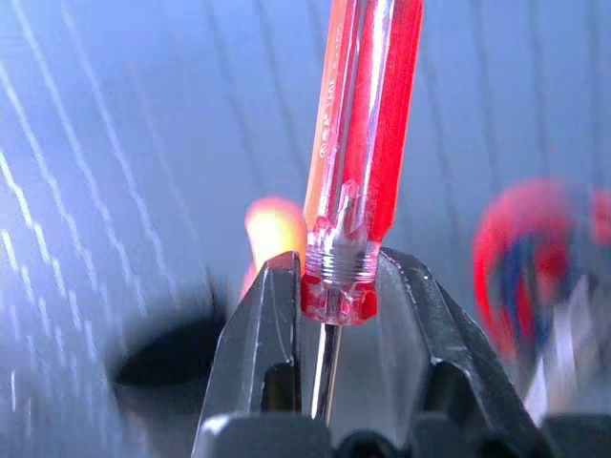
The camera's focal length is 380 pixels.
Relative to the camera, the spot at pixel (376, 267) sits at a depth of 97 millimeters.
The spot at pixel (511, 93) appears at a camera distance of 258 millimeters.
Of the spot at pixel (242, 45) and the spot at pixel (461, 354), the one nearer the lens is the spot at pixel (461, 354).
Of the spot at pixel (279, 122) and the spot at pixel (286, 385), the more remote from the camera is the spot at pixel (279, 122).
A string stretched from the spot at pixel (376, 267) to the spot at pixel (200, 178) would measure 194 millimeters.
